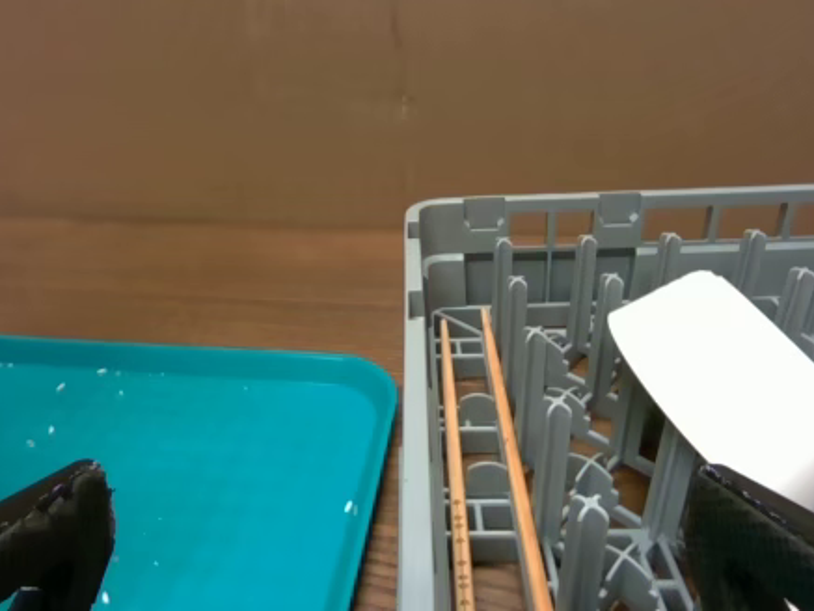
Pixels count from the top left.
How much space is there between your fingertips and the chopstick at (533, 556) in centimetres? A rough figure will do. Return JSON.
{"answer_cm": 17}

